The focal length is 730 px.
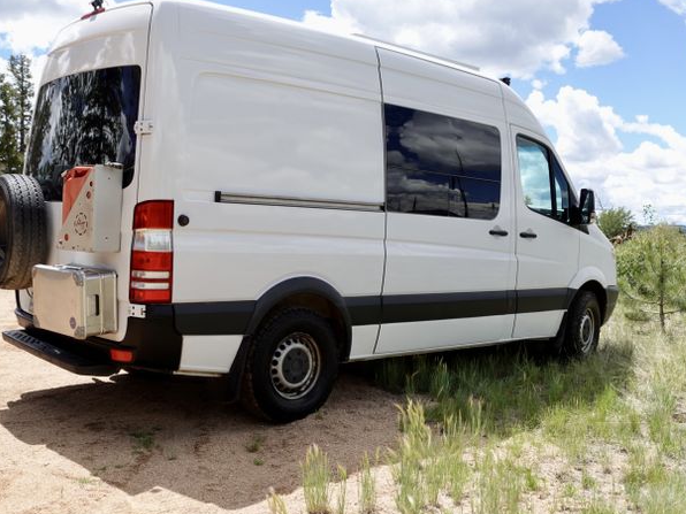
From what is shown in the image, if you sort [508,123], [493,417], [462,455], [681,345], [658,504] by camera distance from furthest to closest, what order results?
[681,345] → [508,123] → [493,417] → [462,455] → [658,504]

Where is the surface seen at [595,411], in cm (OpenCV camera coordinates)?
(188, 115, 549)

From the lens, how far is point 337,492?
13.0 feet

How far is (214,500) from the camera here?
3.86m

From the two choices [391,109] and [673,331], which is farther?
[673,331]

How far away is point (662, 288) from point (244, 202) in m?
7.54

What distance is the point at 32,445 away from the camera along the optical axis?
4.59m

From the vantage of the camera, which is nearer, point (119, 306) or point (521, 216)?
point (119, 306)

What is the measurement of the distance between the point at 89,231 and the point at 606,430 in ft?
11.9

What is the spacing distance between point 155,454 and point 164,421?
26.7 inches

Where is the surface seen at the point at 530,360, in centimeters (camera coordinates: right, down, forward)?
(191, 106, 752)

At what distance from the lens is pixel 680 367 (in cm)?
689

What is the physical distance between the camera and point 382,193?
548 cm

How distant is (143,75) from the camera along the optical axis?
448 centimetres

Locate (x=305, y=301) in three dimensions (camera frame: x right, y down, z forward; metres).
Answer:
(-0.26, 0.32, 5.15)

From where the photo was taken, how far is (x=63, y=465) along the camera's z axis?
14.0 feet

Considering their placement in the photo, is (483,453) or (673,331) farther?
(673,331)

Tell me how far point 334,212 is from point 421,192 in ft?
3.20

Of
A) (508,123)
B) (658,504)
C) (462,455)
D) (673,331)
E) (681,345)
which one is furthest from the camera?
(673,331)

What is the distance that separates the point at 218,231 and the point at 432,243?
2.04 metres

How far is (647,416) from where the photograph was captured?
538cm

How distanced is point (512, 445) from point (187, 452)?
6.75 feet

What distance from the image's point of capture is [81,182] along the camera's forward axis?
451 cm
